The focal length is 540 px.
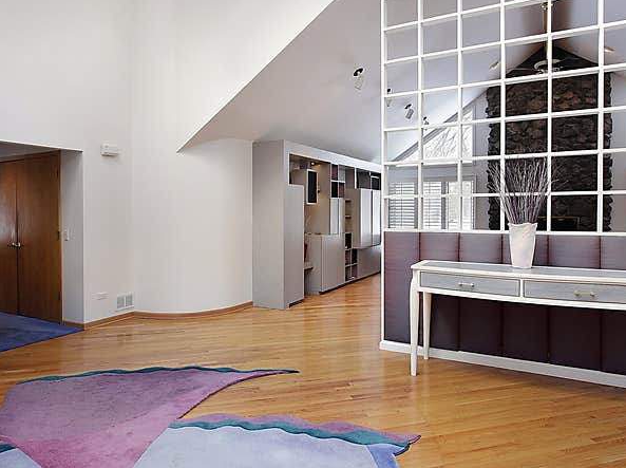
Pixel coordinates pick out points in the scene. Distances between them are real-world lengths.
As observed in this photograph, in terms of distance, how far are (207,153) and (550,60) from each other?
3538 millimetres

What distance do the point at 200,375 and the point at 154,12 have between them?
160 inches

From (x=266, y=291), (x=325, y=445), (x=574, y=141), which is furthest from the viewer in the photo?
(x=574, y=141)

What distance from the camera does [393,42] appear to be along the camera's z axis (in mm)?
6241

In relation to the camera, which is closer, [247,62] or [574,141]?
[247,62]

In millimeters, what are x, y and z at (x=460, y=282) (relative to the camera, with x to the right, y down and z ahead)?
(970, 325, 3651)

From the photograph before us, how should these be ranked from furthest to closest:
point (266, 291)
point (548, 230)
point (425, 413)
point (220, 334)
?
1. point (266, 291)
2. point (220, 334)
3. point (548, 230)
4. point (425, 413)

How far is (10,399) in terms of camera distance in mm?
3227

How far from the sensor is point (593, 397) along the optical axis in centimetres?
339

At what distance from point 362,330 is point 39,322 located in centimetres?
338

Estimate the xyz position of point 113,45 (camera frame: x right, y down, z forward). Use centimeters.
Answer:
(-209, -196, 564)

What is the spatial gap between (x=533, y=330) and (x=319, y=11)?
3213 millimetres

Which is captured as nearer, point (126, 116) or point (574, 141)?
point (126, 116)

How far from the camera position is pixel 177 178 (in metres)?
5.88

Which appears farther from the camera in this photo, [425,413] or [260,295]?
[260,295]

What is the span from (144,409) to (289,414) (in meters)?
0.85

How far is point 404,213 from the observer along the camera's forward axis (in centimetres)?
1076

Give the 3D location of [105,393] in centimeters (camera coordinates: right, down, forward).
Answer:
(-133, 102, 335)

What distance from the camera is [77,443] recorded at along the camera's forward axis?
2.60 meters

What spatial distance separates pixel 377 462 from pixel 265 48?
4056 millimetres

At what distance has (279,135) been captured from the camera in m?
6.72

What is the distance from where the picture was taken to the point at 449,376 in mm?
3801

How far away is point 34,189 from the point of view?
18.6ft
